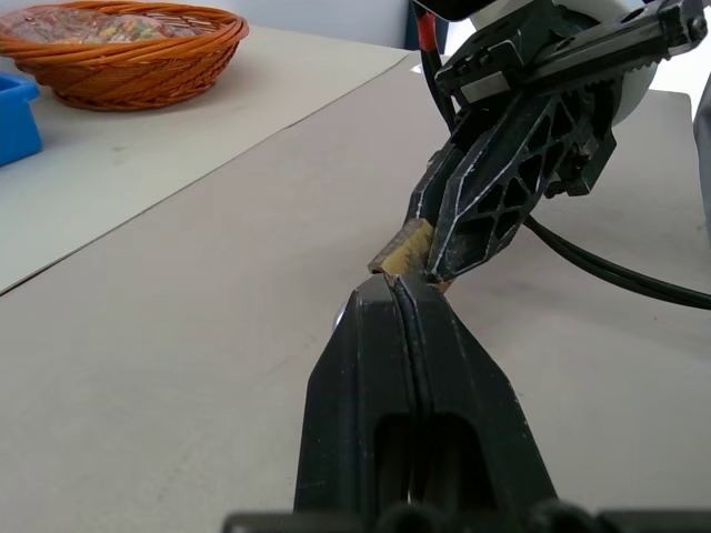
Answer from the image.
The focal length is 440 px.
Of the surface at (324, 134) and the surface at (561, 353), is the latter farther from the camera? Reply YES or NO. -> NO
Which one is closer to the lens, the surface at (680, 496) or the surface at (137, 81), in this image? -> Looks like the surface at (680, 496).
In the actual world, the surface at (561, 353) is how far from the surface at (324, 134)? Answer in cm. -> I'd say 29.6cm.
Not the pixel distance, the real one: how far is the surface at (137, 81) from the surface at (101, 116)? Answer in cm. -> Just about 5.9cm.
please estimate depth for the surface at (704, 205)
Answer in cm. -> 33.2cm.
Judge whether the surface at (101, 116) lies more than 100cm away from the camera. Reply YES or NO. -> NO
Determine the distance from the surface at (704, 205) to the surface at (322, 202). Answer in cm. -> 29.3cm or so.
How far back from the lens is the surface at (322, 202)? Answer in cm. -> That's 33.1cm.
